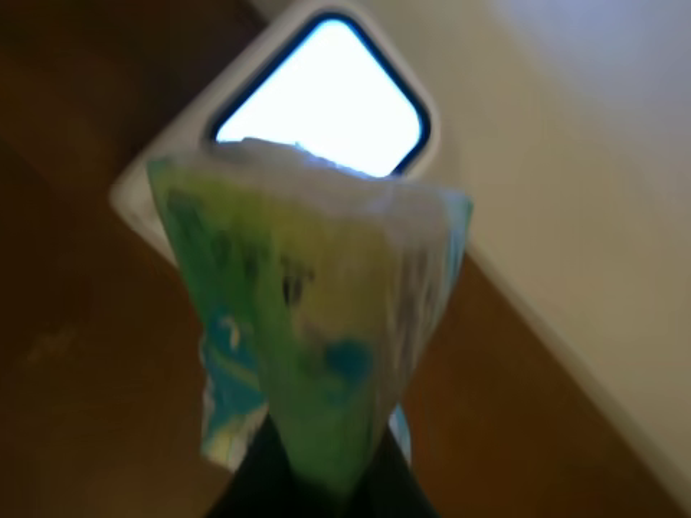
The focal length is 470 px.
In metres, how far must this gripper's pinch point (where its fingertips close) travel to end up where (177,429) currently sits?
0.163

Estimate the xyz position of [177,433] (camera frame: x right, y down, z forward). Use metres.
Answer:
(-0.083, 0.087, 0.228)

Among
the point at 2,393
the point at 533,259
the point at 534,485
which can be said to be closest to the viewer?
the point at 2,393

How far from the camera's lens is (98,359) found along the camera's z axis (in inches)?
8.34

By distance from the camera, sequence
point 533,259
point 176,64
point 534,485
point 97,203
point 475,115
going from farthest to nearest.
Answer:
point 534,485 > point 533,259 > point 475,115 > point 176,64 > point 97,203

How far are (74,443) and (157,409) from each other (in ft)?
0.124

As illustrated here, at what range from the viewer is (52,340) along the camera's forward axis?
0.202 metres

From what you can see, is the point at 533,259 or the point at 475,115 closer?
the point at 475,115

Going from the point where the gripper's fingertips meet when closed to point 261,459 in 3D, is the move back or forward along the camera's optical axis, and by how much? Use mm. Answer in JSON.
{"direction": "back", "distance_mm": 26}

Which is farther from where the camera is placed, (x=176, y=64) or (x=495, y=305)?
(x=495, y=305)

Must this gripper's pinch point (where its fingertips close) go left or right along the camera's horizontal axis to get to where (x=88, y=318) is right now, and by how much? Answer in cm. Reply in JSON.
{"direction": "left", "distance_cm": 11.5}

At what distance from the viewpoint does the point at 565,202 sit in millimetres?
288

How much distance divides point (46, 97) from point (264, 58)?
0.109 meters

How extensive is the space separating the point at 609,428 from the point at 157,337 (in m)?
0.405

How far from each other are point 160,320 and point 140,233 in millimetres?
44

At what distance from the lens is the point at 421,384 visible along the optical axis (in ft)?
1.036

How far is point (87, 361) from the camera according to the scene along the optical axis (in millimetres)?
209

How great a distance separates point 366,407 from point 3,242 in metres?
0.203

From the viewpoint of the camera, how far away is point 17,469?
191mm

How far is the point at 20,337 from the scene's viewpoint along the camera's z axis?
0.196 m

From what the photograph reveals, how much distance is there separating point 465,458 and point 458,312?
0.102 metres

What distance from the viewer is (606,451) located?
0.424 m

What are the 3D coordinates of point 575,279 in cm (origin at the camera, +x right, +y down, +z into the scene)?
(16.0, 1.5, 33.3)

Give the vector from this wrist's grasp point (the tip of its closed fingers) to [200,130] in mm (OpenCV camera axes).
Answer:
(-53, -86, 88)

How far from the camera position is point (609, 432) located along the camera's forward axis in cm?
43.0

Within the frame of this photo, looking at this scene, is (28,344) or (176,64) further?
(176,64)

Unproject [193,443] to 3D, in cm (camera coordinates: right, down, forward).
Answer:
(-7.7, 9.3, 23.2)
